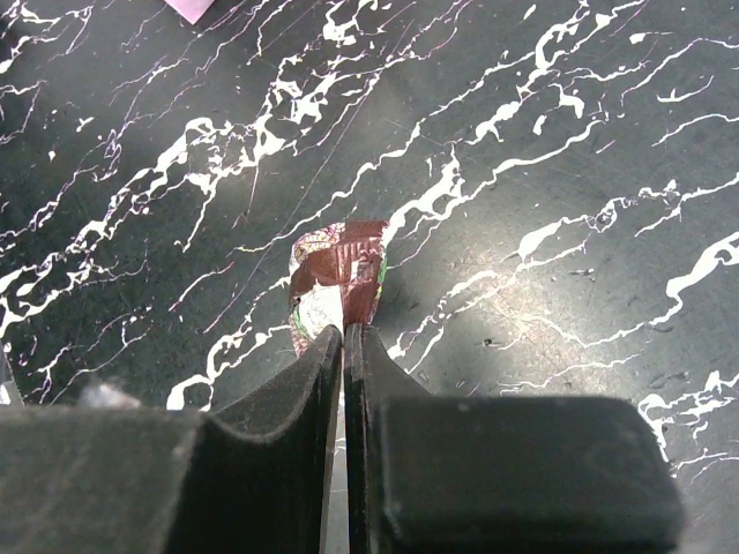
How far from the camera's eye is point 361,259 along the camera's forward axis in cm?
13.9

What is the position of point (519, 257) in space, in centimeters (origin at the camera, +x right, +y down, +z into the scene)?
(7.9, -1.2, 24.2)

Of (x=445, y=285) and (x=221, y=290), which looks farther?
(x=221, y=290)

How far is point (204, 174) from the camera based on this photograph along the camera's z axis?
29.7cm

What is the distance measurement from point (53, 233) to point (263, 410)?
32.6 cm

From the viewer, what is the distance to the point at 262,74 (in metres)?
0.296

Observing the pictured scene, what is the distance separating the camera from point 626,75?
0.241m

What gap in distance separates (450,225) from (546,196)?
5.3cm

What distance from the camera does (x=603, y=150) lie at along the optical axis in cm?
23.9

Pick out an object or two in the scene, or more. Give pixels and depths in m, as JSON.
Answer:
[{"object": "dark brown wrapper", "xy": [338, 268], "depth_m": 0.138}]

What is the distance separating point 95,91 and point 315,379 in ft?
1.119

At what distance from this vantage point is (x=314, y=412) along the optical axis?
0.089 meters

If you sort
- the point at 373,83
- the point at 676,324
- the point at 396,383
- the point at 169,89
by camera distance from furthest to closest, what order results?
the point at 169,89
the point at 373,83
the point at 676,324
the point at 396,383

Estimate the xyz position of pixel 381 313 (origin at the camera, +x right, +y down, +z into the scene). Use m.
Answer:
(0.006, 0.018, 0.256)

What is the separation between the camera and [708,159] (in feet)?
0.741

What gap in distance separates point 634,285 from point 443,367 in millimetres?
105

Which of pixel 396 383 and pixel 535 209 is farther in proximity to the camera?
pixel 535 209

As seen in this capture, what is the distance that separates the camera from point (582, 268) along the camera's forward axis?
23.4 centimetres
